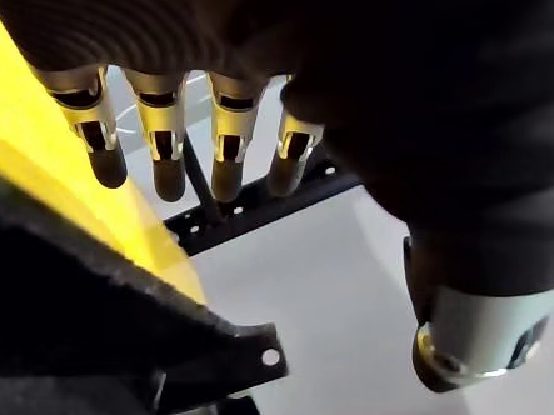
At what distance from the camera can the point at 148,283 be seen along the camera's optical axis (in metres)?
0.09

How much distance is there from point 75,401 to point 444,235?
0.09 meters

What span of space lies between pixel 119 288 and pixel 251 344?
7.1 cm

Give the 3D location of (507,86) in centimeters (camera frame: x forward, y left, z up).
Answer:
(6.2, -3.4, 1.8)

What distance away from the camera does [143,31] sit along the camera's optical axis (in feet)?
0.22

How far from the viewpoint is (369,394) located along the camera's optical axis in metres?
0.56

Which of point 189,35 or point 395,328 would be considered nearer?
point 189,35

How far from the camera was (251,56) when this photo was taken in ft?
0.22

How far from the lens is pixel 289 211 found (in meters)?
0.46

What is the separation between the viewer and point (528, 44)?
5.9 centimetres

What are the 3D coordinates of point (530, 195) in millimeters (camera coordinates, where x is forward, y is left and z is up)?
(78, -49, 2)

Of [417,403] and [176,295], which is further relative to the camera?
[417,403]

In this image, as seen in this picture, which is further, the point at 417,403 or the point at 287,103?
the point at 417,403

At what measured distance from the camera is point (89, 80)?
94 mm

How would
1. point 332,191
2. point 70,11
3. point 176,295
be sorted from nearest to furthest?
point 70,11 → point 176,295 → point 332,191

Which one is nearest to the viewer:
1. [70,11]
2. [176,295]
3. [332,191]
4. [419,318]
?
[70,11]

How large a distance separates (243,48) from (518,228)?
0.226 feet

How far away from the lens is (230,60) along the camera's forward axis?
0.241ft

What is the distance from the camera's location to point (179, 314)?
0.10 m

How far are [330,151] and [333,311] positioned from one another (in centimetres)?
57.6

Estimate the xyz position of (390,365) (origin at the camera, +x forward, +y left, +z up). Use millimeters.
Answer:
(575, -174, -244)

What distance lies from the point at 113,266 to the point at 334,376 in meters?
0.57

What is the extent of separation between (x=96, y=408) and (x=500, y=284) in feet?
0.34
